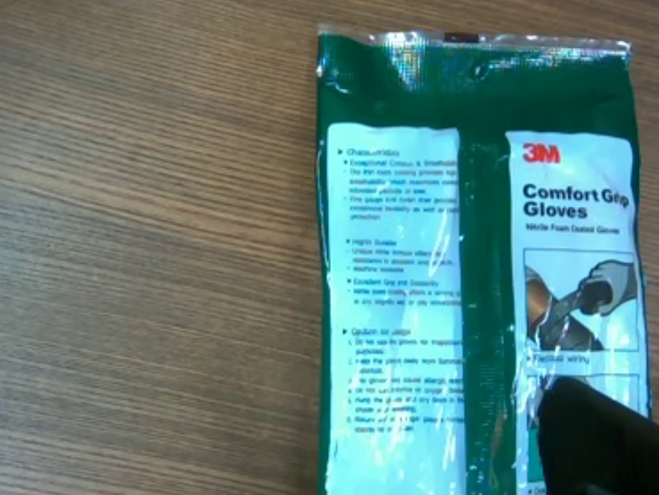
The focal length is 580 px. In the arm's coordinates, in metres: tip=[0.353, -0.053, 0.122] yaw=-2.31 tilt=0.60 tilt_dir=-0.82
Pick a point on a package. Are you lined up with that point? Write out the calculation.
Package: pixel (479, 152)
Where the gripper would land if lowered vertically: (223, 344)
Error right in the image ≈ 0.101 m
Error up in the image ≈ 0.076 m
Image right, in the arm's axes = (cos(yaw), sin(yaw)) = (cos(-2.31), sin(-2.31)) = (-0.674, -0.739)
Image up, in the arm's axes = (-sin(yaw), cos(yaw)) = (0.739, -0.674)
Move = error right * image right + error up * image up = 0.101 * (-0.674, -0.739) + 0.076 * (0.739, -0.674) = (-0.012, -0.126) m
Target = tip + move = (0.353, -0.053) + (-0.012, -0.126) = (0.341, -0.179) m
Distance to move = sqrt((-0.012)^2 + (-0.126)^2) = 0.127 m
Lined up (within 0.02 m)? 0.127 >= 0.02, so no
